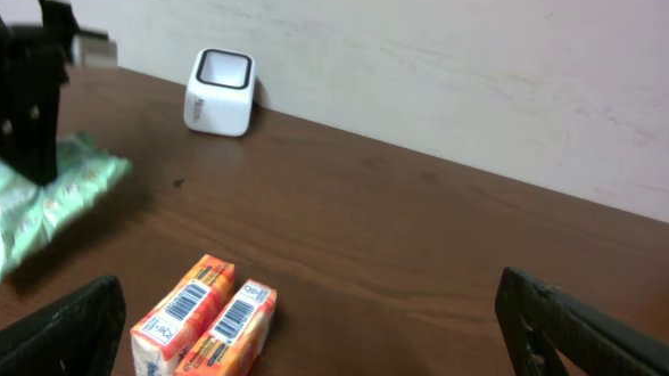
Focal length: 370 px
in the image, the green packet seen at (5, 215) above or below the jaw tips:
above
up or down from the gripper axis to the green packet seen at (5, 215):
down
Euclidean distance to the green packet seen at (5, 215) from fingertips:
10.0 inches
